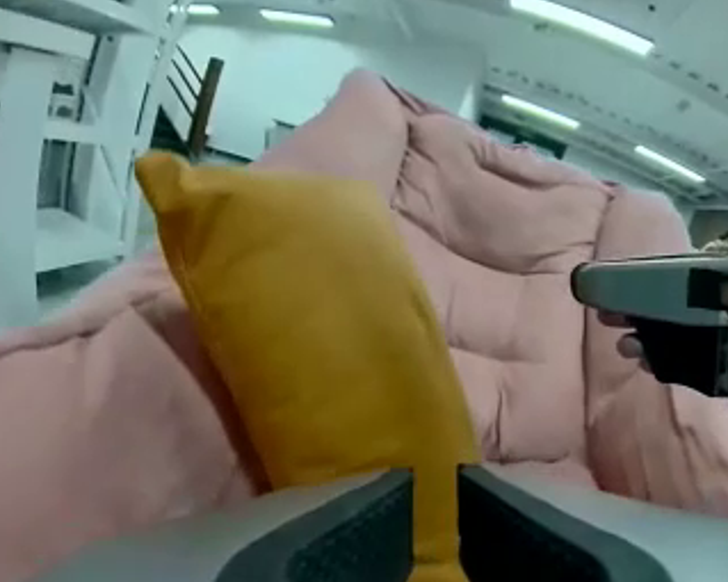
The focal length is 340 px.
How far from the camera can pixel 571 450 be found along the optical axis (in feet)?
1.241

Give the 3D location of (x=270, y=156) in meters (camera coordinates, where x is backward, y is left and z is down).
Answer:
(-0.380, 0.108, -0.149)

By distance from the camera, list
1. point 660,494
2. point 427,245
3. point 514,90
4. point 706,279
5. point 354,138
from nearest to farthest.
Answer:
1. point 706,279
2. point 660,494
3. point 354,138
4. point 427,245
5. point 514,90

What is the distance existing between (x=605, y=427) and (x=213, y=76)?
5103 mm

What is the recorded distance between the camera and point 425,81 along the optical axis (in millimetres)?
4293

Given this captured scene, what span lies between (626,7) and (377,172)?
3.455 metres

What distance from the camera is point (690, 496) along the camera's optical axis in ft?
0.702

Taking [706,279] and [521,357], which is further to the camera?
[521,357]

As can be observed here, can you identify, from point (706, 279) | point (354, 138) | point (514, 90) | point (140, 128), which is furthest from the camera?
point (514, 90)

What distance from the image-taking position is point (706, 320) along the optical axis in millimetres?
106

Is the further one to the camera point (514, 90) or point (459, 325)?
point (514, 90)

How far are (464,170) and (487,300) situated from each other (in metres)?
0.204

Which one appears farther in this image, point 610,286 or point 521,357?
point 521,357

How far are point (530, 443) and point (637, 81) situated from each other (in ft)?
15.041

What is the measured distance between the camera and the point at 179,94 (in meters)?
4.361

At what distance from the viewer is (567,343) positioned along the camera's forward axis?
1.470 feet

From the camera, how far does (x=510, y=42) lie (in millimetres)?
3501

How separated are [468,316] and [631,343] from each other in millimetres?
313

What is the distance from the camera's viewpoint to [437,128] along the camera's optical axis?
515 millimetres

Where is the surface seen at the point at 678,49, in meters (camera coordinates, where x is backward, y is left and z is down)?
(-1.973, -2.759, -2.333)

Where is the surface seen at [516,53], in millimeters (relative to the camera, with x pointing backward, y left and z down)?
(-3700, -1844, -3150)

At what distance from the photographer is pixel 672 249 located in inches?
15.79

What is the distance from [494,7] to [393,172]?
3.778 m
